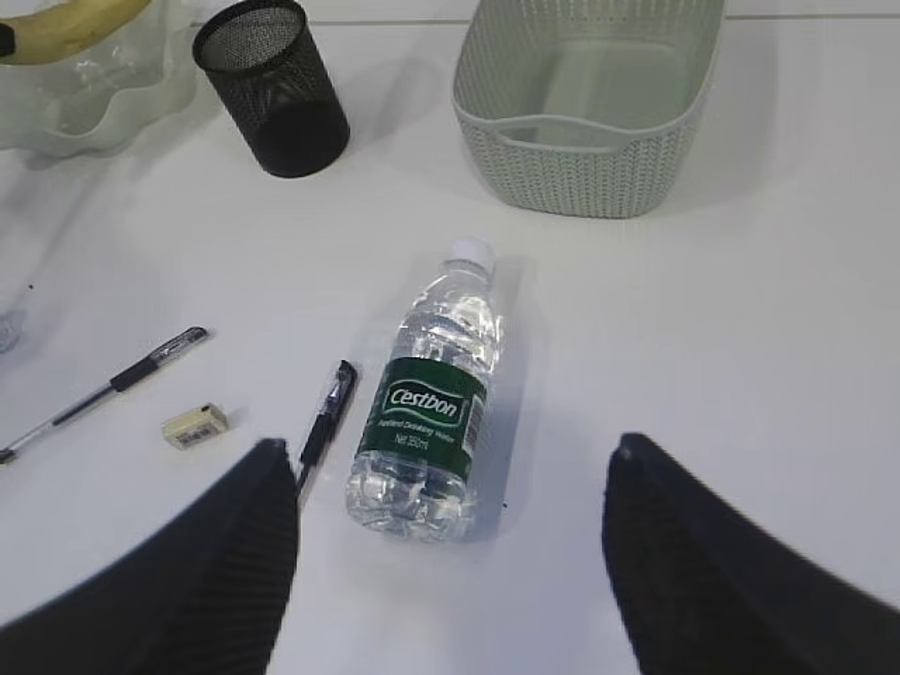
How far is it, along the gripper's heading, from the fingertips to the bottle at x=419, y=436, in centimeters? 18.6 cm ahead.
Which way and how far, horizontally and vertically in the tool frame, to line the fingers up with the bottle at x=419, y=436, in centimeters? It's 1.0 cm to the left and 12.5 cm down.
